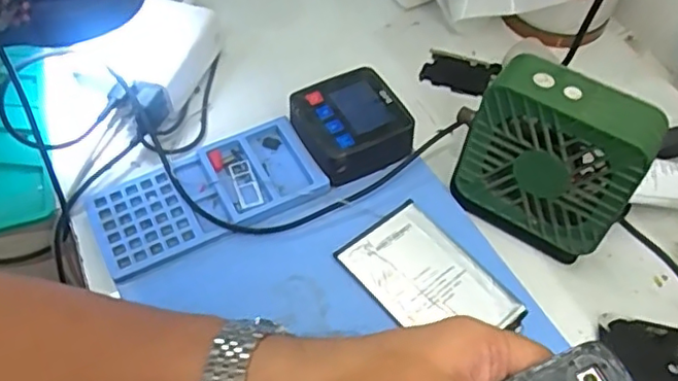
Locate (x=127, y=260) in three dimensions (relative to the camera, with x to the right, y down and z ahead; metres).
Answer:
(-0.132, 0.043, 0.393)

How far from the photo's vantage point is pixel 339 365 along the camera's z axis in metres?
0.271

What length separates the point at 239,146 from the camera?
1.459 ft

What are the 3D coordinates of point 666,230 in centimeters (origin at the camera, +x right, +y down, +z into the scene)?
(22.1, 2.7, 42.7)

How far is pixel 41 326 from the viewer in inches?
12.39

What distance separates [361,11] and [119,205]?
10.82 inches

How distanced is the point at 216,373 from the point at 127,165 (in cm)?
21.8

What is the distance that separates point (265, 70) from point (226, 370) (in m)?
0.309

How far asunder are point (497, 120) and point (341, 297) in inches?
5.53

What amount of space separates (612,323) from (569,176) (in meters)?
0.097

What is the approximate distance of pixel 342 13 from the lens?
1.849 ft

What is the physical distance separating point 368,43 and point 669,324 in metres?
0.314

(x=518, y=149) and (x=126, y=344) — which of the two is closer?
(x=126, y=344)

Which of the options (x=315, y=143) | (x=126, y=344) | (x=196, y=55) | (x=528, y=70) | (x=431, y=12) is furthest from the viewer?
(x=431, y=12)

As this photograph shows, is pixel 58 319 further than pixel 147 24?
No

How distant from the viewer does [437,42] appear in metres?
0.533

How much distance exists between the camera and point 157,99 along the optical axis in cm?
44.6

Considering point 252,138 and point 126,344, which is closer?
point 126,344

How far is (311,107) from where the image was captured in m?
0.433

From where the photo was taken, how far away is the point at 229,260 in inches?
15.60

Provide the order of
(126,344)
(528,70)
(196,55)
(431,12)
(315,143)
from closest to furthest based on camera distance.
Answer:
(126,344) → (528,70) → (315,143) → (196,55) → (431,12)

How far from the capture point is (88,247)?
40.9cm

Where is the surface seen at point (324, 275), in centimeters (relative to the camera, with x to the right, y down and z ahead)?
(-0.9, 5.3, 39.3)
